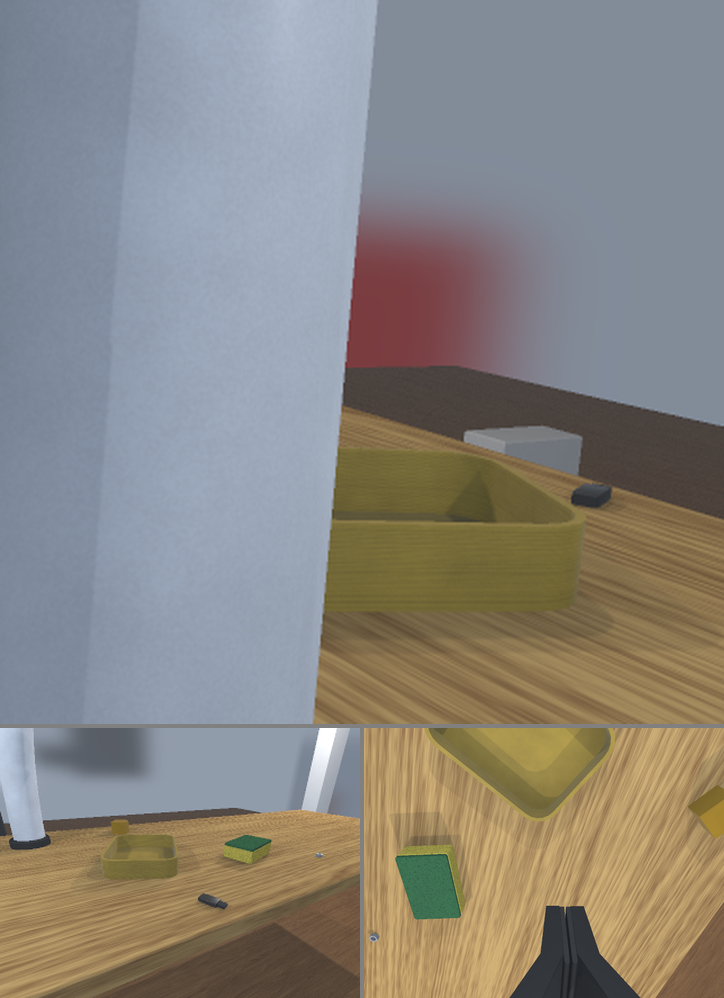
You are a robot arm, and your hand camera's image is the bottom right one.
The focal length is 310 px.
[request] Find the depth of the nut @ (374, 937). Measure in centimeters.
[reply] 53 cm
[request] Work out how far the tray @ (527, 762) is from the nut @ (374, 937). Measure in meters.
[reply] 0.39 m
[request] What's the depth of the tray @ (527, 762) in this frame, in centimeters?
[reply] 39 cm
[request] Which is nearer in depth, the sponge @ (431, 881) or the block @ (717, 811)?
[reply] The block
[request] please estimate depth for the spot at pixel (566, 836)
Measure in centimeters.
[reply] 44 cm
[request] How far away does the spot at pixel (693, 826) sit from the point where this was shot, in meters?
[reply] 0.44 m
